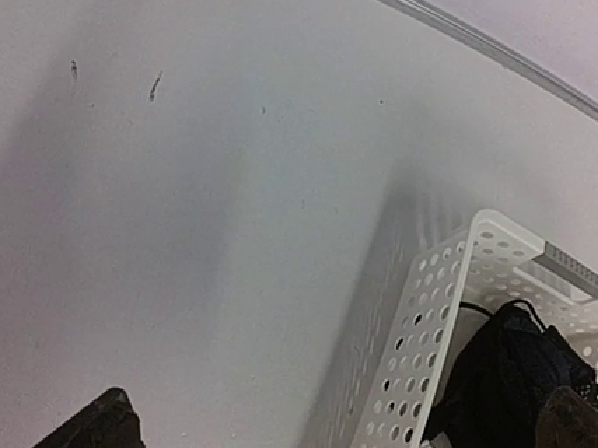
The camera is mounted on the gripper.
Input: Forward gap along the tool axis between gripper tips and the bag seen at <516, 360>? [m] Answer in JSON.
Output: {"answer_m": 0.131}
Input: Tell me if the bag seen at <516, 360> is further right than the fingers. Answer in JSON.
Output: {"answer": true}
